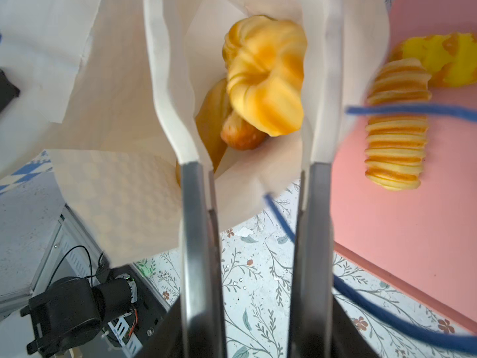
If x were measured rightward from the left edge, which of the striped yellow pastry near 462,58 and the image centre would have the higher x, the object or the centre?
the object
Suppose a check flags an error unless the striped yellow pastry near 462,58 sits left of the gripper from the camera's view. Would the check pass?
no
